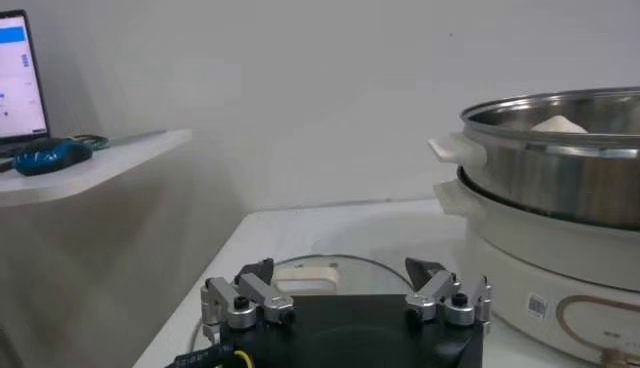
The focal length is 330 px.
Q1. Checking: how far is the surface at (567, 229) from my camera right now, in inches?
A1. 10.7

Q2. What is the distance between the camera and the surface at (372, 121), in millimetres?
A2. 681

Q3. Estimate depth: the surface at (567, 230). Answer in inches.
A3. 10.7

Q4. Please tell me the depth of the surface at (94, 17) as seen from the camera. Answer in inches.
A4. 26.2

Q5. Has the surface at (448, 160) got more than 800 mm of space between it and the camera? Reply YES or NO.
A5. NO

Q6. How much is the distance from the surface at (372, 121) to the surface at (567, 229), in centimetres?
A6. 45.6

